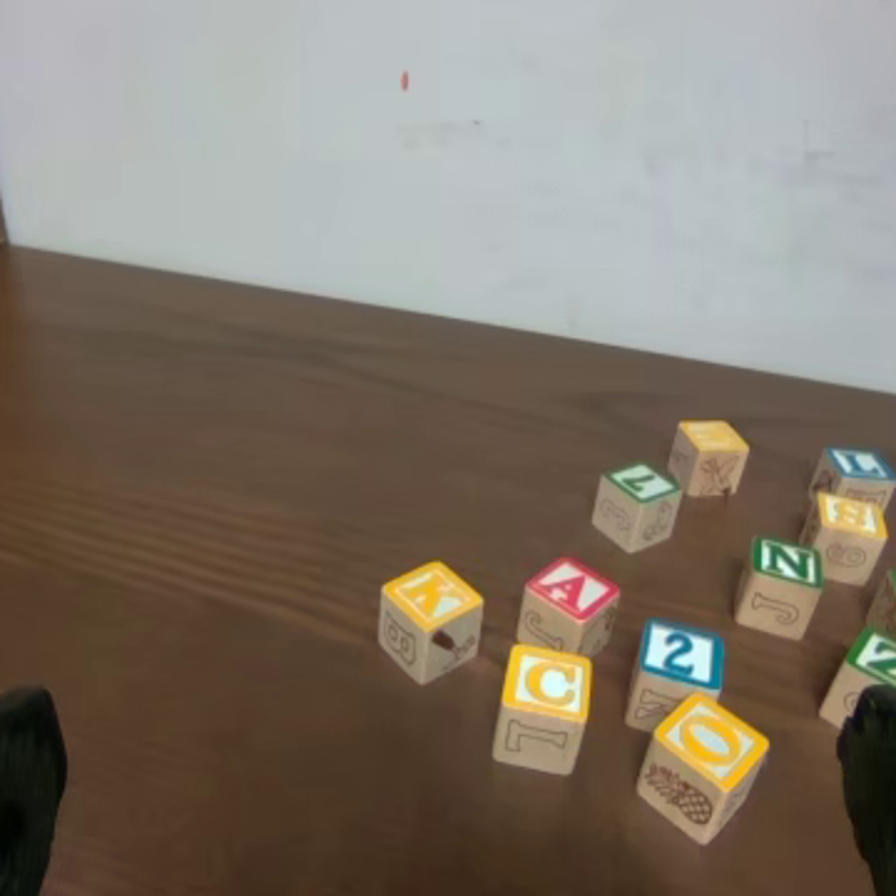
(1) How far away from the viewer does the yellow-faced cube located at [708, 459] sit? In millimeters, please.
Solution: The yellow-faced cube located at [708, 459] appears at a camera distance of 433 mm.
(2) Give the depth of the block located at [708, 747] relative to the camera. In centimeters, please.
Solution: The range from the camera to the block located at [708, 747] is 26.5 cm.
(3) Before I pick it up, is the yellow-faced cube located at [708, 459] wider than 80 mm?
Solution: No.
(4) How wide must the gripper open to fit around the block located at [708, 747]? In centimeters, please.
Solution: The breadth of the block located at [708, 747] is about 3.4 cm.
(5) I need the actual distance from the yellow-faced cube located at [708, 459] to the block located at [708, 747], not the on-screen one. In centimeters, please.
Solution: Between the yellow-faced cube located at [708, 459] and the block located at [708, 747], the distance is 20.0 cm.
